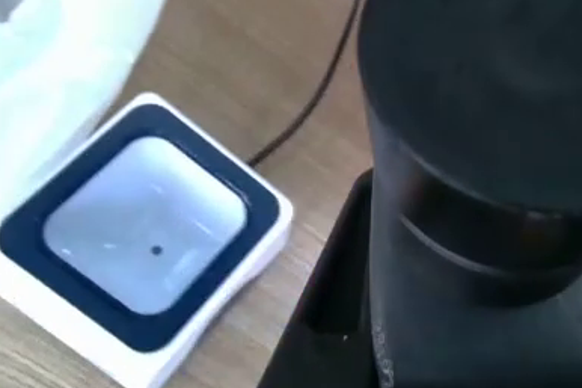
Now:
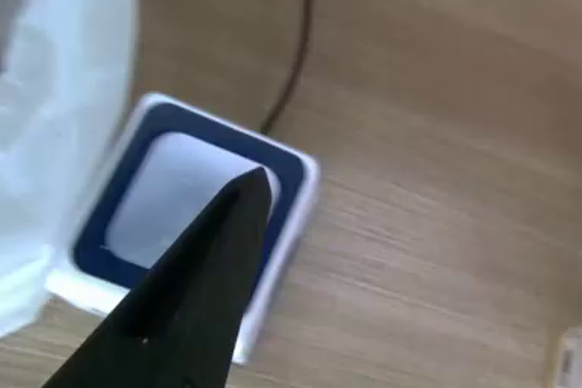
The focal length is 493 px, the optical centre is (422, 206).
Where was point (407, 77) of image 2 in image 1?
hidden
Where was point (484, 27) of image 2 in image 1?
hidden
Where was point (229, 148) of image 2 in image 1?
[208, 168]
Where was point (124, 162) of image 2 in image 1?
[93, 151]
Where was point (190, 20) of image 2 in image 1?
[220, 37]
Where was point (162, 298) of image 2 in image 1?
on the gripper
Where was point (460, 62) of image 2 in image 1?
hidden
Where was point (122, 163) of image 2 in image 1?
[91, 152]
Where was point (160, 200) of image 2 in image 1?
[117, 200]
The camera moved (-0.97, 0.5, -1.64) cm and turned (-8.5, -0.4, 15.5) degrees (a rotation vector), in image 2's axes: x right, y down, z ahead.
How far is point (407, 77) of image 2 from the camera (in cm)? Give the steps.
Match in image 1: hidden, so can't triangulate
Estimated depth ~ 37.9 cm
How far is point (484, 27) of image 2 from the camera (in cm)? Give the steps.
Match in image 1: hidden, so can't triangulate
Estimated depth ~ 41.4 cm
